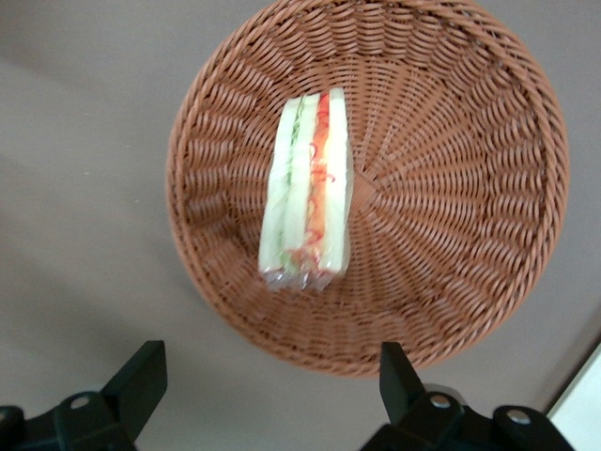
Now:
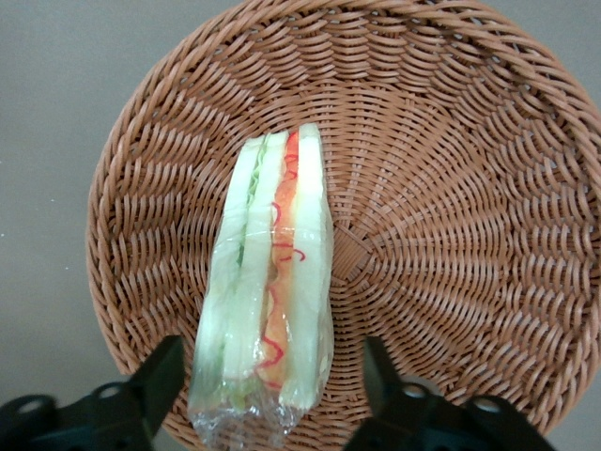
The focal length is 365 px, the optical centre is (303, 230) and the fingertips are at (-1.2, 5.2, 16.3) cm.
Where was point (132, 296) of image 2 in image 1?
[197, 217]
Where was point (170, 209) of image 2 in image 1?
[224, 153]
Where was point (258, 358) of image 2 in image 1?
[305, 239]
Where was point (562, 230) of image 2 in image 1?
[522, 175]
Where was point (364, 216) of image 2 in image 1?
[375, 162]
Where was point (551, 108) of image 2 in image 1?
[517, 81]
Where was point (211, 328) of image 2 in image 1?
[273, 221]
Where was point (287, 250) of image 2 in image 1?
[323, 174]
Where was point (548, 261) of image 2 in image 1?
[512, 200]
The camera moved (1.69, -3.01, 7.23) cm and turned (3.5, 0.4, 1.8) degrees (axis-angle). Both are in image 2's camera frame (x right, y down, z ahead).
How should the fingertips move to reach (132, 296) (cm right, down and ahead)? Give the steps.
Match in image 1: (197, 217)
Lens distortion: small
Corrected for the turn = (197, 217) rotated by (-3.5, -0.4, -1.8) degrees = (194, 243)
Shift in x = 194 - 132 = 62 px
Pixels from centre = 194 - 303 = -109 px
Depth = (focal length · move right - pixels from centre · move ahead) / shift = (365 · 1.69 - (-109) · 7.23) / 62 = (616.85 - (-788.07)) / 62 = 1404.92 / 62 = 22.7 cm
Right of the camera = (x - centre x) · depth / focal length = (132 - 303) · 22.7 / 365 = -10.6 cm
Down from the camera = (y - centre y) · depth / focal length = (296 - 230) · 22.7 / 365 = 4.1 cm
From the fingertips = (right, down, depth) - fingertips = (-10.6, 4.1, 22.7) - (-1.2, 5.2, 16.3) = (-9.4, -1.1, 6.4) cm
Between the fingers? no
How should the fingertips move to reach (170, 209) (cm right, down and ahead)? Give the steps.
Match in image 1: (224, 153)
Lens distortion: small
Corrected for the turn = (224, 153) rotated by (-3.5, -0.4, -1.8) degrees = (220, 178)
Shift in x = 220 - 170 = 50 px
Pixels from centre = 220 - 303 = -83 px
Depth = (focal length · move right - pixels from centre · move ahead) / shift = (365 · 1.69 - (-83) · 7.23) / 50 = (616.85 - (-600.09)) / 50 = 1216.94 / 50 = 24.3 cm
Right of the camera = (x - centre x) · depth / focal length = (170 - 303) · 24.3 / 365 = -8.9 cm
Down from the camera = (y - centre y) · depth / focal length = (209 - 230) · 24.3 / 365 = -1.4 cm
From the fingertips = (right, down, depth) - fingertips = (-8.9, -1.4, 24.3) - (-1.2, 5.2, 16.3) = (-7.7, -6.6, 8.0) cm
Between the fingers? no
